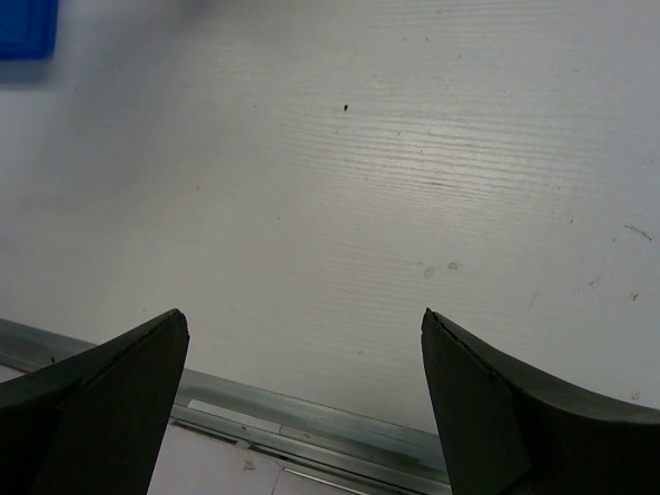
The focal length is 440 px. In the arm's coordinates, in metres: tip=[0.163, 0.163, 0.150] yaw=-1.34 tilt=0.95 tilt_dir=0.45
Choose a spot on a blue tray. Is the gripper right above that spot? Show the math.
Blue tray: pixel (3, 28)
Where the gripper would land: (377, 306)
Error right in the image ≈ -0.273 m
Error up in the image ≈ 0.205 m
Image right, in the arm's axes = (cos(yaw), sin(yaw)) = (cos(-1.34), sin(-1.34)) = (0.229, -0.973)
Image up, in the arm's axes = (-sin(yaw), cos(yaw)) = (0.973, 0.229)
Move = error right × image right + error up × image up = -0.273 × (0.229, -0.973) + 0.205 × (0.973, 0.229) = (0.137, 0.313) m
Target = tip + move = (0.163, 0.163) + (0.137, 0.313) = (0.300, 0.476) m
Distance to move = √(0.137² + 0.313²) = 0.342 m
Lined up (within 0.02 m)? 0.342 ≥ 0.02, so no
